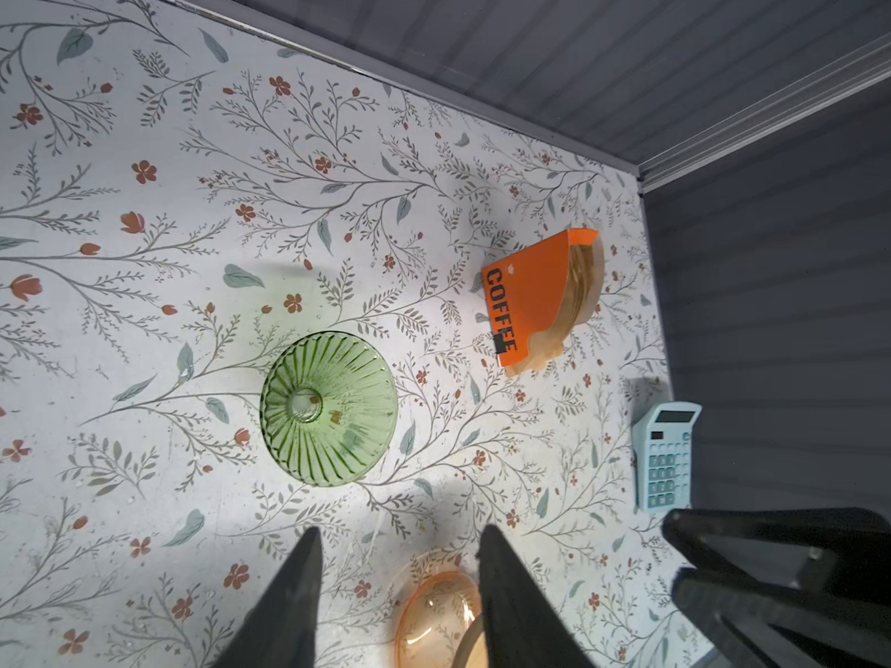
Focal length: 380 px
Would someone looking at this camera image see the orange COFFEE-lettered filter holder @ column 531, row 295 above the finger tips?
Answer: yes
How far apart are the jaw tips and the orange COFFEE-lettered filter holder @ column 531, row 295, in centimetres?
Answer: 33.3 centimeters
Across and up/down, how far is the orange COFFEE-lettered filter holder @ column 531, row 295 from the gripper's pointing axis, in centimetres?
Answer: right 13.9 centimeters, down 5.2 centimeters
